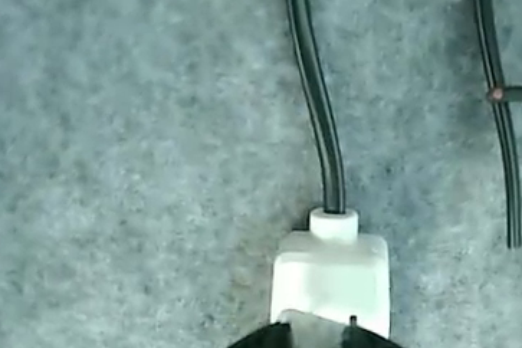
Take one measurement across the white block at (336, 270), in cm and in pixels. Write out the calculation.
Actual span ≈ 2.8 cm
Endpoints: (273, 263), (389, 276)
Apparent span = √((389 - 273)² + (276 - 263)²) = 117 px
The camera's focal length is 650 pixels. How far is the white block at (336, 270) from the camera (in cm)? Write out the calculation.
Depth = focal length · actual span / apparent span = 650 · 2.8 / 117 = 15.6 cm
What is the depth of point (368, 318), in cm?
15.7
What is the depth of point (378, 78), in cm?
15.6
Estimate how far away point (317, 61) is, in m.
0.15
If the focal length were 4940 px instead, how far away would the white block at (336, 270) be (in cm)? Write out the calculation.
Depth = focal length · actual span / apparent span = 4940 · 2.8 / 117 = 118.2 cm
